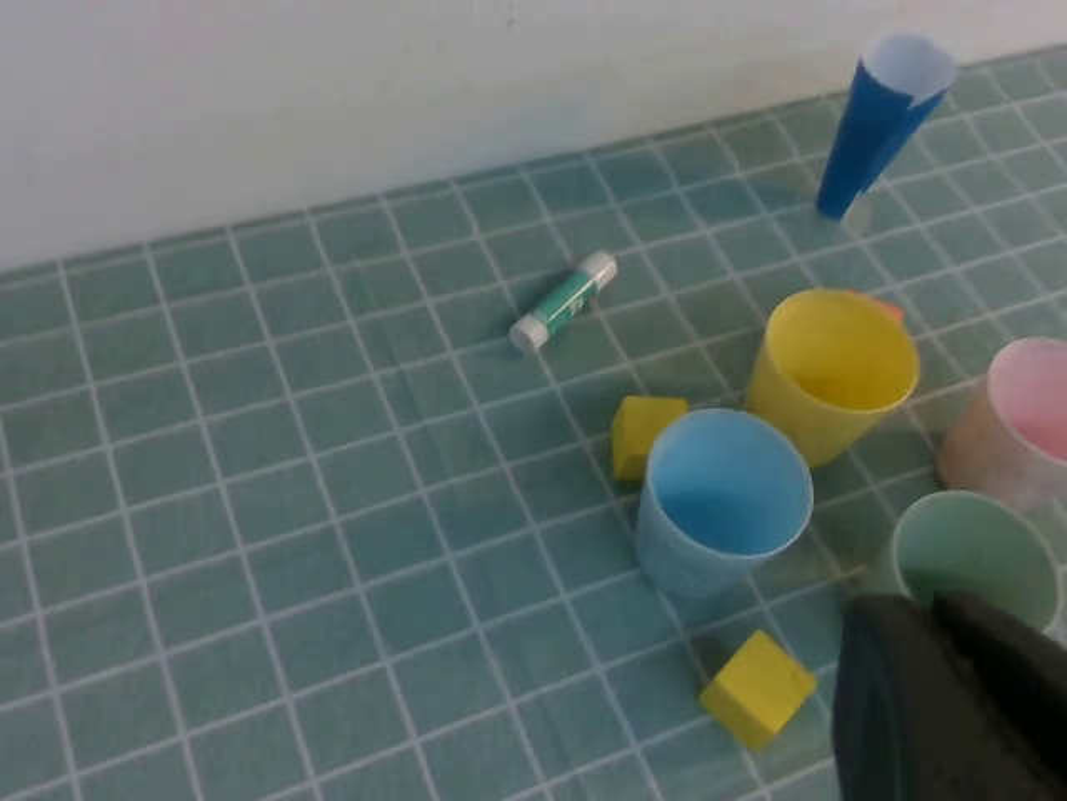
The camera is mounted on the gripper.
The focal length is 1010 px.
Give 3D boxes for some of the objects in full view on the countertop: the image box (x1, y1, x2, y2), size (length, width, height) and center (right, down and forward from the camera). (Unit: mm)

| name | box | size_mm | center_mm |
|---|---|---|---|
| yellow cube | [699, 631, 815, 751] | [38, 36, 37] | [103, 140, 481] |
| blue cup | [637, 409, 814, 599] | [75, 74, 83] | [86, 59, 504] |

